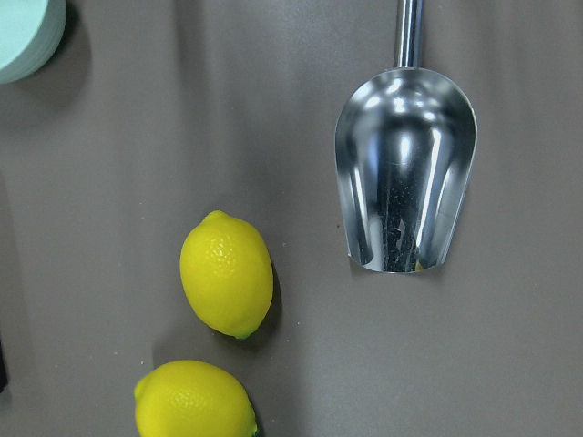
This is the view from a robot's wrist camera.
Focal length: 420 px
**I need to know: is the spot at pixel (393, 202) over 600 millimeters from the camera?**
No.

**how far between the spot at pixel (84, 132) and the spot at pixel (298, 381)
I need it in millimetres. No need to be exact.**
276

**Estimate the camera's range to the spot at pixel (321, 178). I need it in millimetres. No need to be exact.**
340

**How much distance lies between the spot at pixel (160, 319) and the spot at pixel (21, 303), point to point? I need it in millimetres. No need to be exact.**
127

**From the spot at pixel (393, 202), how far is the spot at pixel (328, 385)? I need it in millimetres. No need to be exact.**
154

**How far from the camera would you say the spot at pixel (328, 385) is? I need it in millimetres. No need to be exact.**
334

